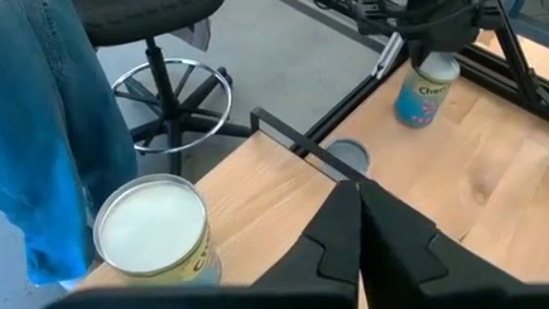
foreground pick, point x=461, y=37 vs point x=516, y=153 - Point x=461, y=37
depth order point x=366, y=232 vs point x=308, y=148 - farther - Point x=308, y=148
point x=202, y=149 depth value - 155.5 centimeters
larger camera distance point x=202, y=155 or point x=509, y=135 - Point x=202, y=155
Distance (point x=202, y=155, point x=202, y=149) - 2.9 centimeters
